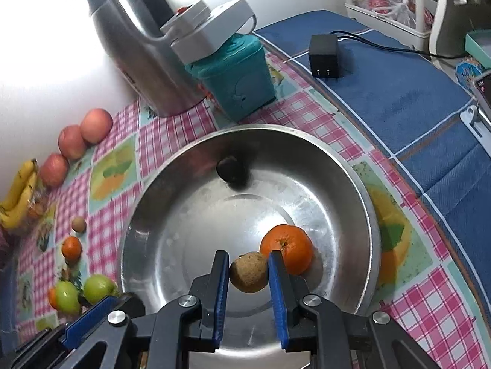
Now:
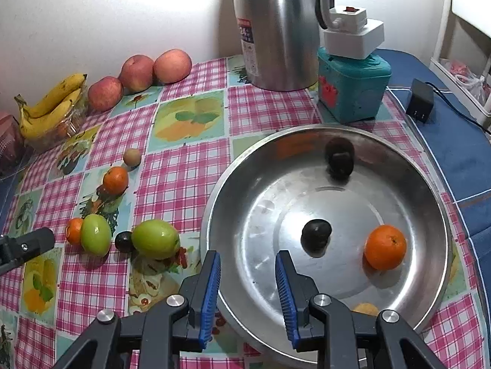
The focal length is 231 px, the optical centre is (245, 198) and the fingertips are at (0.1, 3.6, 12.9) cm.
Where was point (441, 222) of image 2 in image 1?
[356, 195]
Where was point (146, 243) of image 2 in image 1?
[91, 297]
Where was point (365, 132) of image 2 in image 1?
[246, 126]
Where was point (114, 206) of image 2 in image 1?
[77, 269]
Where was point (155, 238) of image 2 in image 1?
[95, 291]
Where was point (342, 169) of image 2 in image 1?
[233, 175]
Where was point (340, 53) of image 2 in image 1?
[193, 58]
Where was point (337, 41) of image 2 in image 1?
[184, 48]
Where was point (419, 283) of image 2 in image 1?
[342, 278]
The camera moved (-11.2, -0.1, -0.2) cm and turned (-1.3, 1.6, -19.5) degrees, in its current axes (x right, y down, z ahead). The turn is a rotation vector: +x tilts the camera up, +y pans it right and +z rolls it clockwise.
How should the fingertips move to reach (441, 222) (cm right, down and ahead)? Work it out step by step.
Match in image 1: (356, 195)
Lens distortion: too large to triangulate
Estimated depth: about 15.9 cm
Right of the camera: about 18.5 cm
Down from the camera: about 2.2 cm
Offset = (right, down, depth) - fingertips = (18.5, 2.2, 15.9) - (0.1, 3.6, 12.9) = (18.4, -1.4, 3.0) cm
Would closing now pinch that exact spot? no
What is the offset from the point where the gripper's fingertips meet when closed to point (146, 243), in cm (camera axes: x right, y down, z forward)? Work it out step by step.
Match in image 1: (91, 297)
Lens distortion: too large to triangulate
Estimated depth: about 19.8 cm
Right of the camera: about -9.3 cm
Down from the camera: about 4.2 cm
Offset = (right, down, depth) - fingertips = (-9.3, 4.2, 19.8) - (0.1, 3.6, 12.9) = (-9.4, 0.6, 6.9) cm
Would closing now pinch that exact spot? no
